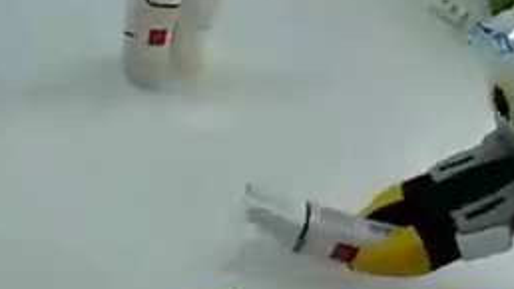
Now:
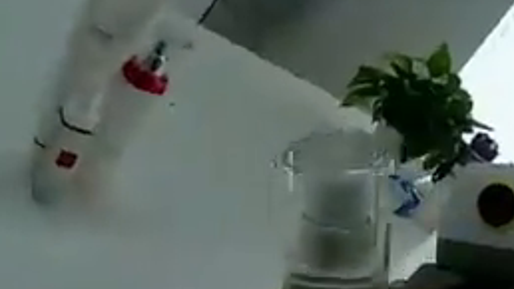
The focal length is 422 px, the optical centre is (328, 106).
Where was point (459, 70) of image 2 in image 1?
out of view
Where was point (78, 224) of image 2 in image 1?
[180, 99]
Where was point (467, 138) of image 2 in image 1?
out of view
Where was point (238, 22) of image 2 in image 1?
out of view
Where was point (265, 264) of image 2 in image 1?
[369, 113]
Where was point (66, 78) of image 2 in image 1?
out of view
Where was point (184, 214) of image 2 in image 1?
[283, 77]
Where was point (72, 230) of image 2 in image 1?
[175, 105]
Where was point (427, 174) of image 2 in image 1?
out of view
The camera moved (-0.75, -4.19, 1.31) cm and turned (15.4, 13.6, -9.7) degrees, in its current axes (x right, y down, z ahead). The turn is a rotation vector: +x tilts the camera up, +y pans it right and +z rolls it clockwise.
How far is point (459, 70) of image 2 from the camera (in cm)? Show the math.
In image 1: out of view, so can't triangulate
Depth ≈ 259.1 cm
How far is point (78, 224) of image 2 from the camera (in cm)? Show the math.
In image 1: (180, 99)
Lens distortion: too large to triangulate
Depth ≈ 29.3 cm
